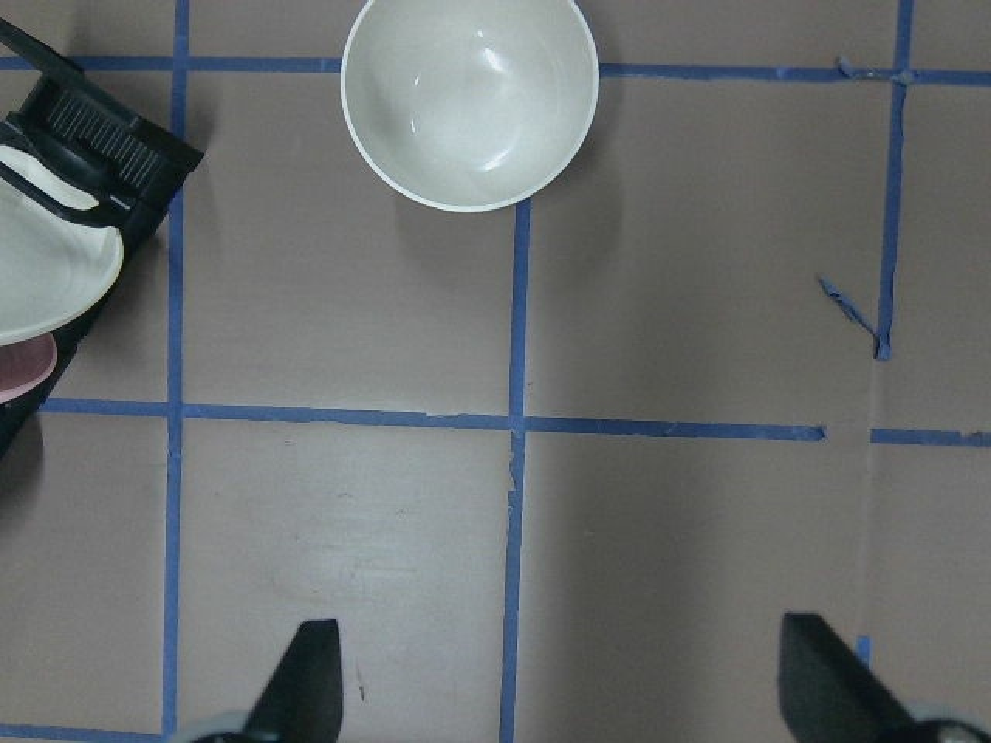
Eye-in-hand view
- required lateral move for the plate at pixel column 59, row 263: left
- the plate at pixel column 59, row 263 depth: 45.9 cm
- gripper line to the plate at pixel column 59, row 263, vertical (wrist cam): 9.4 cm up
